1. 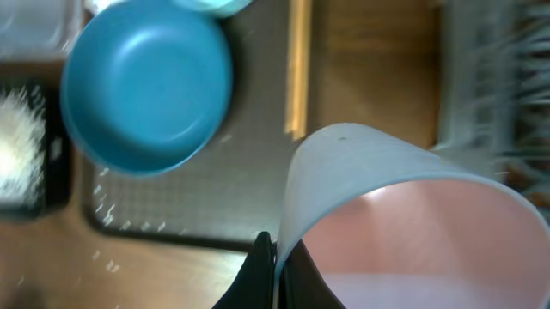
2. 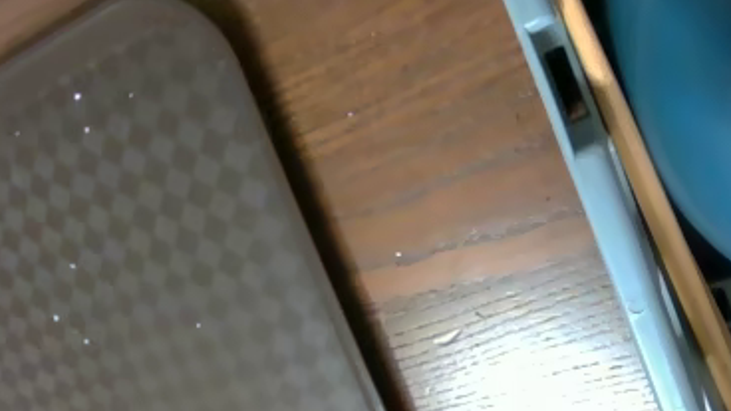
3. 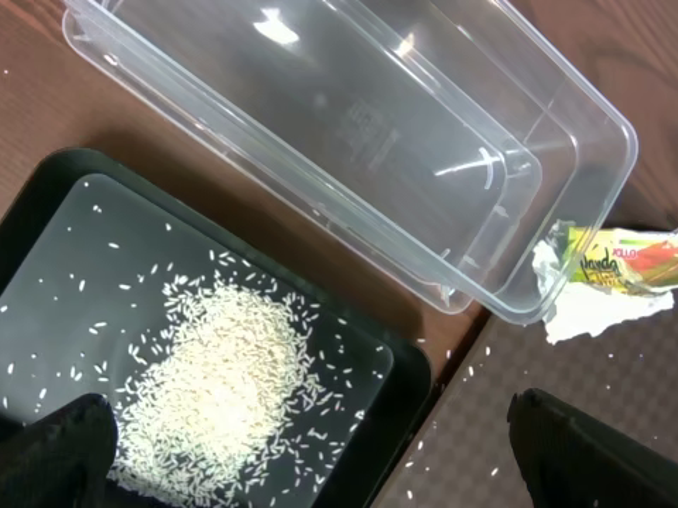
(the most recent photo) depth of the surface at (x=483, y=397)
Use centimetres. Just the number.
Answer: 36.4
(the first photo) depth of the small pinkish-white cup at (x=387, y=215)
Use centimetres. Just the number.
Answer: 15.0
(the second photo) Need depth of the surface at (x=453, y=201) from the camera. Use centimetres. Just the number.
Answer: 26.7
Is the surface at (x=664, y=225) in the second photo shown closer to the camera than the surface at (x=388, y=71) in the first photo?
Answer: yes
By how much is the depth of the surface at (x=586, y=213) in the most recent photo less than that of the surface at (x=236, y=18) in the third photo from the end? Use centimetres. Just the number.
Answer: 6.3
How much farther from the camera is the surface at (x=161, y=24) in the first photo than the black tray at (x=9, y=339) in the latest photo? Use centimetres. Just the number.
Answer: 7.0
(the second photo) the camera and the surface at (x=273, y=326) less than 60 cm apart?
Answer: yes
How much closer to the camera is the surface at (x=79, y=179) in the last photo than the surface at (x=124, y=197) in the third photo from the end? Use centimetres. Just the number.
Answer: 9.6
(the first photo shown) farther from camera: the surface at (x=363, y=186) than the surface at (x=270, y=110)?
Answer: no
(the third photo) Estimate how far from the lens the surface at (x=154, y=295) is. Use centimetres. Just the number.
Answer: 28.5
